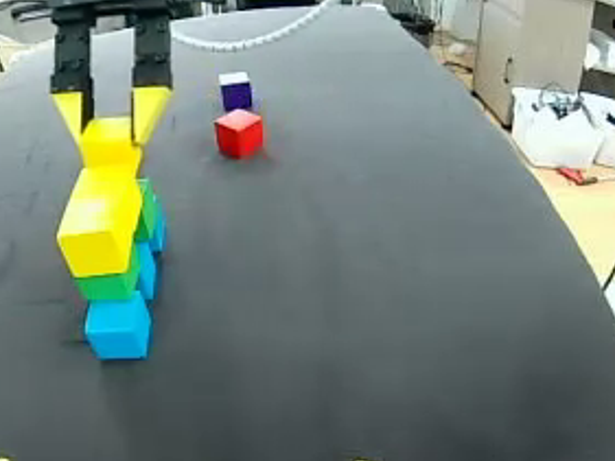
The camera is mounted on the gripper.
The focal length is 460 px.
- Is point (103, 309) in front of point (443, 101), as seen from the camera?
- Yes
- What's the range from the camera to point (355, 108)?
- About 0.482m
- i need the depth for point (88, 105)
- About 0.261m
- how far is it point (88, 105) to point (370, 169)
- About 0.235m
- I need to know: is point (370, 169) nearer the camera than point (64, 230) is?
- No
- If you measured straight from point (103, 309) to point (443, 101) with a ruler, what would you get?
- About 0.428m
